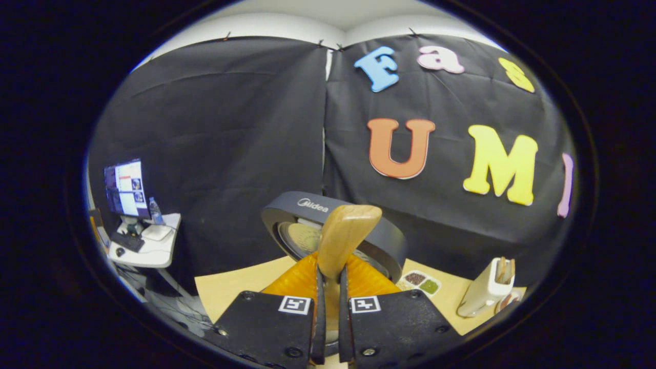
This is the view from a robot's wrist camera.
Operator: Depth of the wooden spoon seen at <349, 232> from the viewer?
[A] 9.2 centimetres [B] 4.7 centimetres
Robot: [A] 9.2 centimetres
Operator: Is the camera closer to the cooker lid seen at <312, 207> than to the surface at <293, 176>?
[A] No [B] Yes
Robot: [B] Yes
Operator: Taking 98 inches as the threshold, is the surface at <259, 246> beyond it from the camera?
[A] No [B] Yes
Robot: [A] No
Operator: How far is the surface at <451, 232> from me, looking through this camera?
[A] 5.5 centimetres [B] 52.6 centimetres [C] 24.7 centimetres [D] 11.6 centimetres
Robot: [B] 52.6 centimetres
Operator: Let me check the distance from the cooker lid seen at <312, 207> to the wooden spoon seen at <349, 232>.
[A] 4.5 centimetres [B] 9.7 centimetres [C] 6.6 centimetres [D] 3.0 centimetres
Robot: [C] 6.6 centimetres
